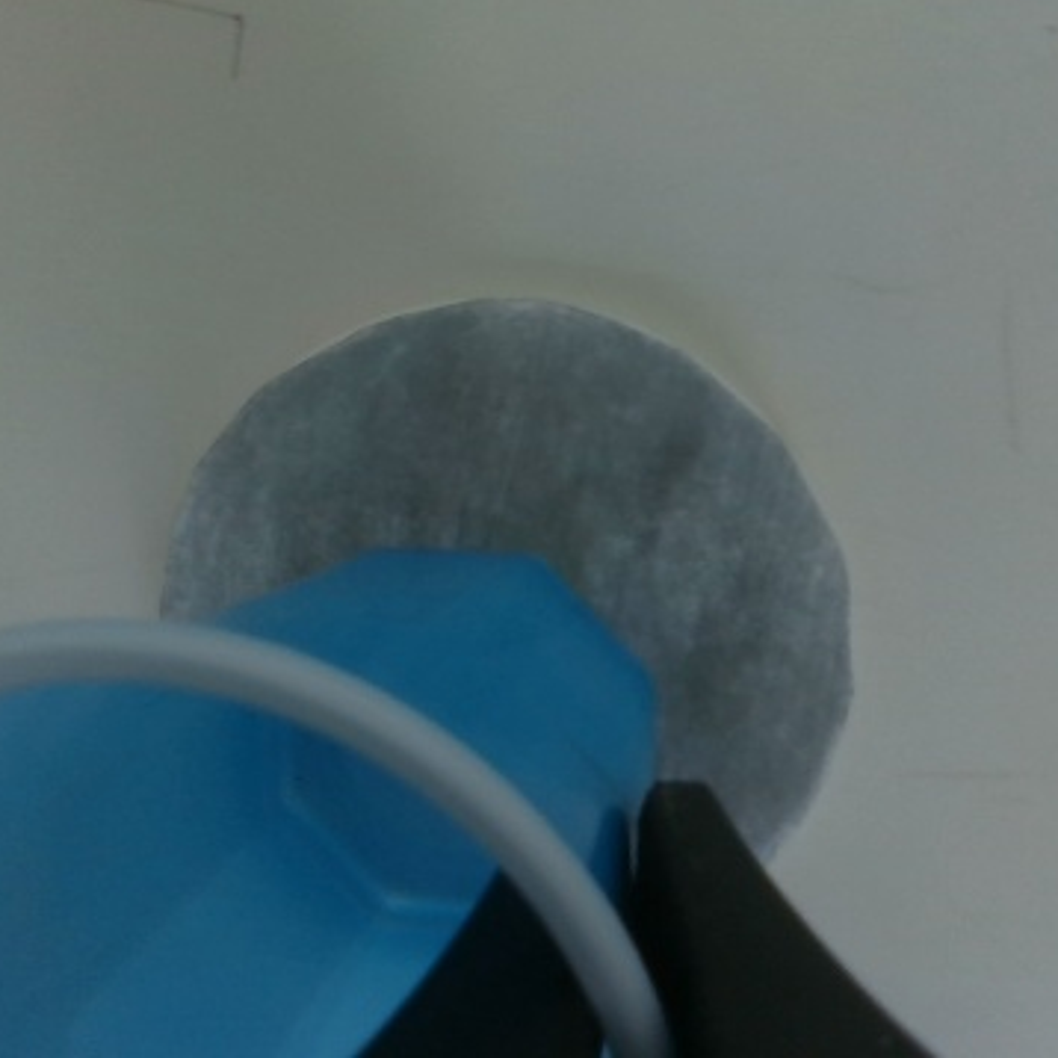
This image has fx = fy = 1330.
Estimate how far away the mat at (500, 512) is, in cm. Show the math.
True span ≈ 8.6 cm
Endpoints: (241, 408), (850, 652)
Span in the image = sqrt((850 - 241)^2 + (652 - 408)^2) = 656 px
Depth = focal length * true span / span in the image = 1330 * 8.6 / 656 = 17.4 cm
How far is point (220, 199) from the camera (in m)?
0.176
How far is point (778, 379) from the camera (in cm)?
17.3
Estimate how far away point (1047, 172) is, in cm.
16.7
